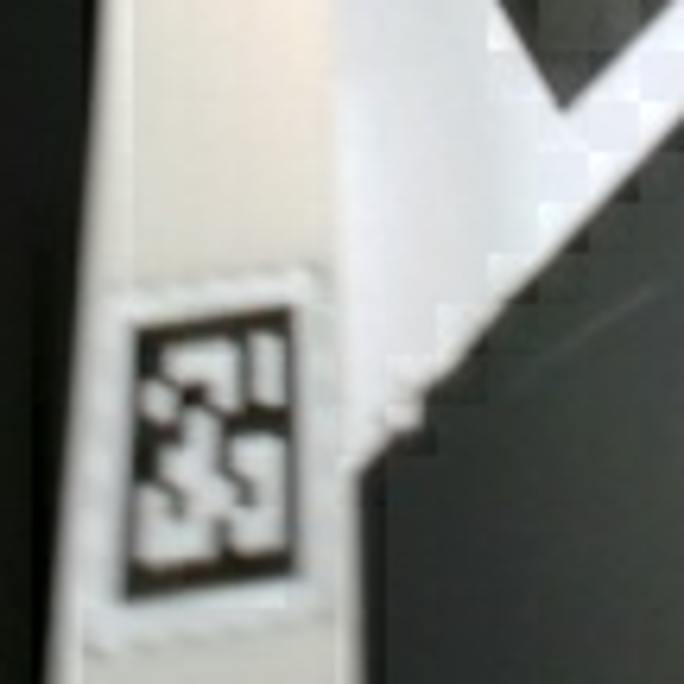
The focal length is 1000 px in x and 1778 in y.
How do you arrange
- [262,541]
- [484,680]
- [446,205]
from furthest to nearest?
[446,205] → [484,680] → [262,541]

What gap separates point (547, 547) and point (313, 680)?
4.9 centimetres

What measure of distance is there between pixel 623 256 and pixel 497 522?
33 millimetres

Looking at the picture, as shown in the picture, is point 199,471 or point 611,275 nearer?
point 199,471

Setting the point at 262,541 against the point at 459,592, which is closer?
the point at 262,541

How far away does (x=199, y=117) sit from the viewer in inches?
4.95

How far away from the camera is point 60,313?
0.500 ft

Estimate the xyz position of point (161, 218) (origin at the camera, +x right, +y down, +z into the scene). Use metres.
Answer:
(-0.022, -0.008, 0.121)

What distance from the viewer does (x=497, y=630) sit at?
0.453ft

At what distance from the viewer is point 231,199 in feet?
0.400

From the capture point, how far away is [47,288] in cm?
15.3

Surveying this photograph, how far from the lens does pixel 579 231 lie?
157 millimetres

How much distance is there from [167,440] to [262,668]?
0.019m

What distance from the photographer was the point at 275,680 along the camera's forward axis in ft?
0.342

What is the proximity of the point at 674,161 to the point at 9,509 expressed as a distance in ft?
0.348

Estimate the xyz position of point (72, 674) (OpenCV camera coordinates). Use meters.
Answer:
(-0.027, 0.019, 0.104)

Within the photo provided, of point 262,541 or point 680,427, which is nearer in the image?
point 262,541

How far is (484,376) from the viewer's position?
0.490 feet

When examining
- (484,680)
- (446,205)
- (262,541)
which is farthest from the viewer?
(446,205)

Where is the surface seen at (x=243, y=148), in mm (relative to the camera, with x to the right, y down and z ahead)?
(-12, -14, 124)

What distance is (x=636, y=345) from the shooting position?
0.151m
